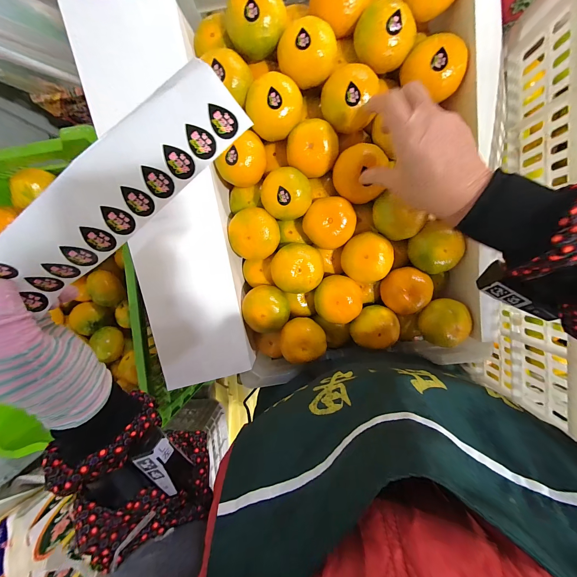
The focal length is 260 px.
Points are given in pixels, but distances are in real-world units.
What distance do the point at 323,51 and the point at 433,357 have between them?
404 mm

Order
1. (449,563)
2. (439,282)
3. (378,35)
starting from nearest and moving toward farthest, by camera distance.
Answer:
(449,563) → (378,35) → (439,282)

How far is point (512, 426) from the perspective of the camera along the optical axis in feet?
0.609

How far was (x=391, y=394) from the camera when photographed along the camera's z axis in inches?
7.63

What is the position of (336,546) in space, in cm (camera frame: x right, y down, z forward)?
(2.5, 13.6, 13.8)

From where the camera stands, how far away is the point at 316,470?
18.2cm

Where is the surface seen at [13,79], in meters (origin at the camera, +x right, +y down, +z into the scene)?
(-0.448, -0.340, 0.427)

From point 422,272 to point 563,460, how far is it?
0.756 feet

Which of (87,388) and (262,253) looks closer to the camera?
(87,388)

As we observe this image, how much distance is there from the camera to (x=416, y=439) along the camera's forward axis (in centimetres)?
14.0

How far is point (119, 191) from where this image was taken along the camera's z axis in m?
0.176

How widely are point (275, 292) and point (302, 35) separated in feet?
0.973

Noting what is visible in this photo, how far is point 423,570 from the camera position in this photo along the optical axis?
113mm

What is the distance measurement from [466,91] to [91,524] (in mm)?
583

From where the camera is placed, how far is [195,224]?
1.091ft

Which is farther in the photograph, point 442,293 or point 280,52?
point 442,293

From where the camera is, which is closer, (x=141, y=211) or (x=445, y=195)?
(x=141, y=211)

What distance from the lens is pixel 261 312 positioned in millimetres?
360

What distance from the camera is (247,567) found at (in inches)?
6.04

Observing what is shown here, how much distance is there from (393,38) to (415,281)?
0.277m

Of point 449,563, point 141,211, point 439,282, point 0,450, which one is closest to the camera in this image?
point 449,563

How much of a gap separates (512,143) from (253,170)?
35.3 cm

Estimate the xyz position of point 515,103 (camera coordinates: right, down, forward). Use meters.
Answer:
(0.304, -0.248, 0.352)
